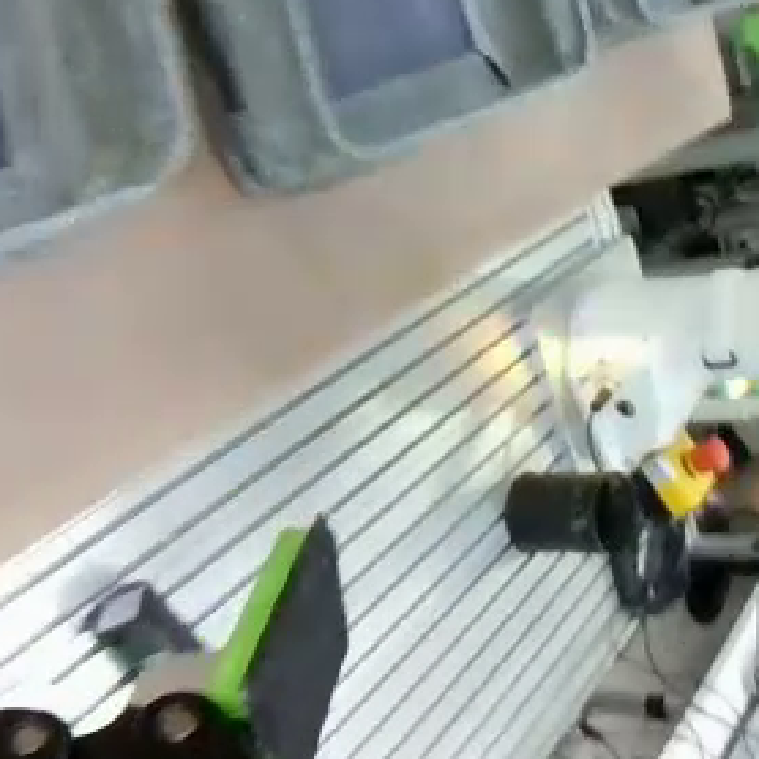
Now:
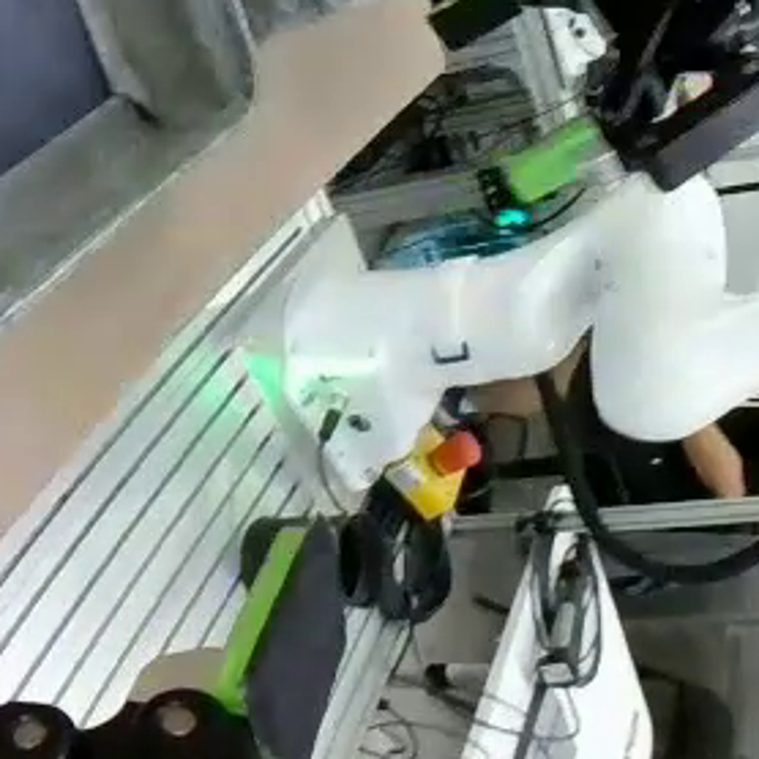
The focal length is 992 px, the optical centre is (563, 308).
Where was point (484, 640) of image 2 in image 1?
[709, 648]
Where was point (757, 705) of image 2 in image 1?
out of view
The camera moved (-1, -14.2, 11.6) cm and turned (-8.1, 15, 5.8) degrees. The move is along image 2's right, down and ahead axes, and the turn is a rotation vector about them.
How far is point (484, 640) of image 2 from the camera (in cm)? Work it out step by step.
Match in image 1: (709, 648)
Lens distortion: too large to triangulate
Estimated depth ≈ 111.0 cm
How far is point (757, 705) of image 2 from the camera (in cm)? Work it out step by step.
Match in image 1: out of view, so can't triangulate
Estimated depth ≈ 306.1 cm
